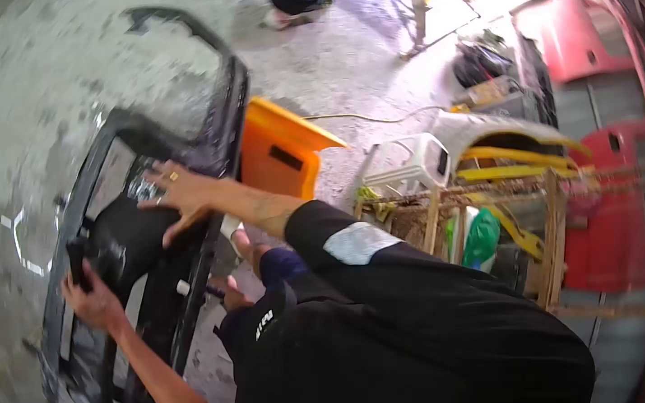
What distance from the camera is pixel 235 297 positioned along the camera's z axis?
1.00m

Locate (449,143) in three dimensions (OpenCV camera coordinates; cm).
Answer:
(93.4, -42.4, 185.4)

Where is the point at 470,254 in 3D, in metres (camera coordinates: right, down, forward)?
(0.788, 0.289, 1.315)

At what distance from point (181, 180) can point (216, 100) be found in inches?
8.34

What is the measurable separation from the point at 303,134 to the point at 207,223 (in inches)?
19.77

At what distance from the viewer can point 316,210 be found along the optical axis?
370 millimetres

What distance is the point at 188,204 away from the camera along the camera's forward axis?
443 millimetres

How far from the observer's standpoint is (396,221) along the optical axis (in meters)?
1.87

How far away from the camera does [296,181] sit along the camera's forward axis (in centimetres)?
106.9

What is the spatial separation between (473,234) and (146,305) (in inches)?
57.01

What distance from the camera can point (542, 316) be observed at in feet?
0.49

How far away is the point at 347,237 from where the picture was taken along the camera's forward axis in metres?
0.31

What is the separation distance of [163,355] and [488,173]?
210.6cm

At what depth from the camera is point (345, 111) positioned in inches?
68.94

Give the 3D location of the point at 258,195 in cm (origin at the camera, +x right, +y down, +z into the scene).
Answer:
(-9.7, -0.9, 41.5)

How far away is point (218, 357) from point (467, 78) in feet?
10.81

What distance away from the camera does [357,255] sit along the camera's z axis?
0.29 metres
